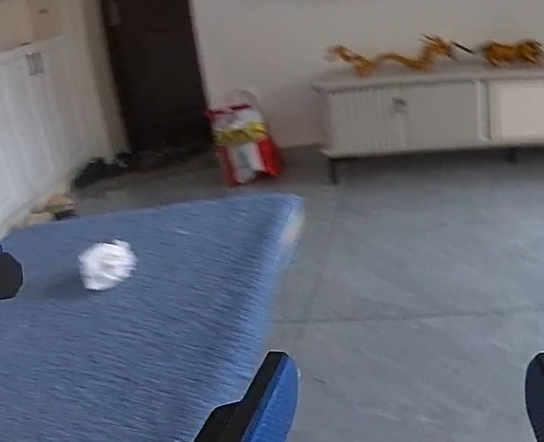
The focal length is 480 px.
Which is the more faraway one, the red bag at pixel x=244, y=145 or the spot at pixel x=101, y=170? spot at pixel x=101, y=170
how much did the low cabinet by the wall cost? i can't tell what it cost from a photo.
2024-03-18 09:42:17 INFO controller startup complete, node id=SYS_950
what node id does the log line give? the node id is SYS_950.
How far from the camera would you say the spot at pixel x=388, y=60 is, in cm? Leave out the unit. 185
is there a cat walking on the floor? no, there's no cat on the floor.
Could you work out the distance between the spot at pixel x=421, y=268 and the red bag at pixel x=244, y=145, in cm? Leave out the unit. 105
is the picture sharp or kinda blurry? it's kinda blurry, like the camera was moving.
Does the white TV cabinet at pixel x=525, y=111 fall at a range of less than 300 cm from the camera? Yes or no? Yes
